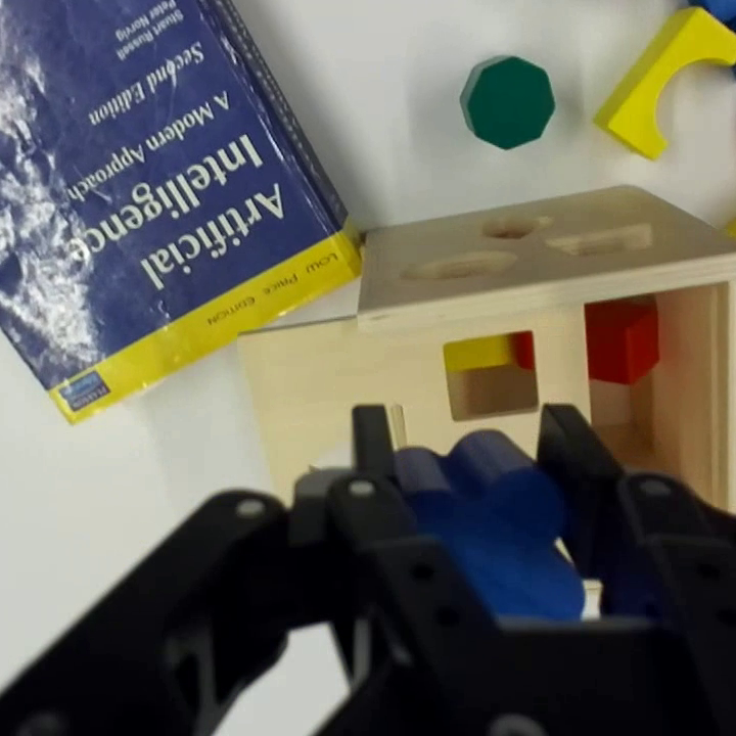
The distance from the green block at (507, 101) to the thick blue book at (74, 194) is 8.3 inches.
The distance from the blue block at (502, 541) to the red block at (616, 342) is 8.8 inches.
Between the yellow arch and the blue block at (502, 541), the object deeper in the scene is the yellow arch.
